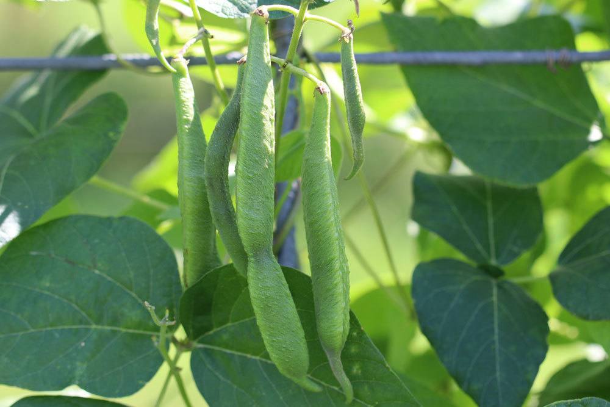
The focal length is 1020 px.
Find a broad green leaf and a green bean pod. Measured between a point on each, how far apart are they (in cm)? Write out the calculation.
Broad green leaf: at (501, 96), depth ≈ 52.2 cm
Green bean pod: at (260, 213), depth ≈ 37.2 cm
Difference in the image plane ≈ 13.1 cm
Depth difference = 52.2 - 37.2 = 15.0 cm
Distance = sqrt(difference in the image plane^2 + depth difference^2) = sqrt(13.1^2 + 15.0^2) = 19.9 cm
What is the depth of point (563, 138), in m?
0.527
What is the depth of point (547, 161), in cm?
52.2
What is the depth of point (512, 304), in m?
0.481
